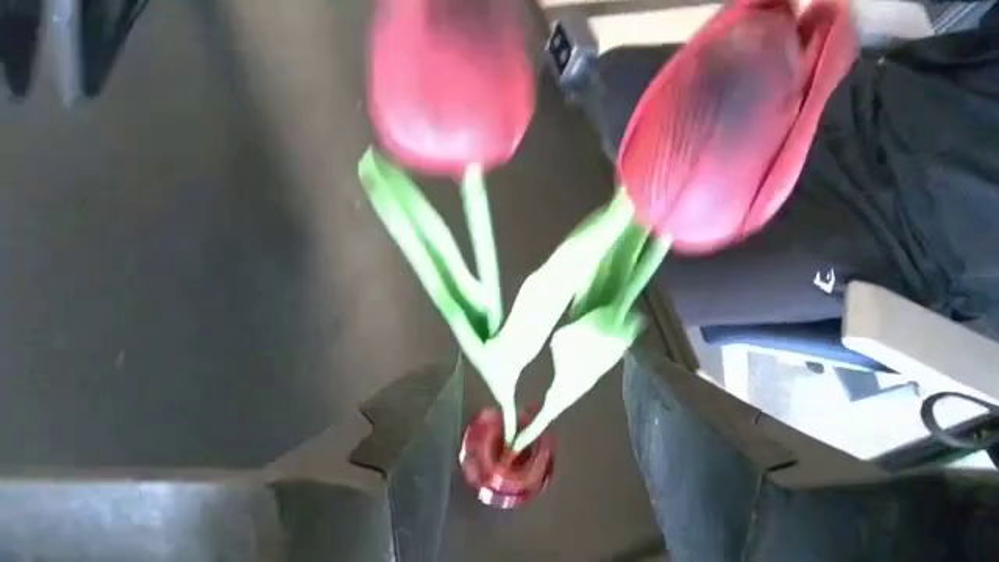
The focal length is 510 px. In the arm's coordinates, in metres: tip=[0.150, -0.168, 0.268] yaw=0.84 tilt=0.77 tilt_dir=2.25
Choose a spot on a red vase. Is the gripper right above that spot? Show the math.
Red vase: pixel (508, 476)
Where the gripper would land: (476, 448)
Error right in the image ≈ 0.016 m
Error up in the image ≈ -0.013 m
Image right, in the arm's axes = (cos(yaw), sin(yaw)) = (cos(0.84), sin(0.84)) = (0.667, 0.745)
Image up, in the arm's axes = (-sin(yaw), cos(yaw)) = (-0.745, 0.667)
Move = error right × image right + error up × image up = 0.016 × (0.667, 0.745) + (-0.013) × (-0.745, 0.667) = (0.020, 0.003) m
Target = tip + move = (0.150, -0.168) + (0.020, 0.003) = (0.170, -0.165) m
Distance to move = √(0.020² + 0.003²) = 0.02022 m
Lined up (within 0.02 m)? 0.02022 ≥ 0.02, so no
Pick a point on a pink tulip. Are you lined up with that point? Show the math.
Pink tulip: pixel (448, 64)
Where the gripper would land: (476, 448)
Error right in the image ≈ -0.025 m
Error up in the image ≈ 0.058 m
Image right, in the arm's axes = (cos(yaw), sin(yaw)) = (cos(0.84), sin(0.84)) = (0.667, 0.745)
Image up, in the arm's axes = (-sin(yaw), cos(yaw)) = (-0.745, 0.667)
Move = error right × image right + error up × image up = -0.025 × (0.667, 0.745) + 0.058 × (-0.745, 0.667) = (-0.060, 0.020) m
Target = tip + move = (0.150, -0.168) + (-0.060, 0.020) = (0.090, -0.148) m
Distance to move = √((-0.060)² + 0.020²) = 0.063 m
Lined up (within 0.02 m)? 0.063 ≥ 0.02, so no
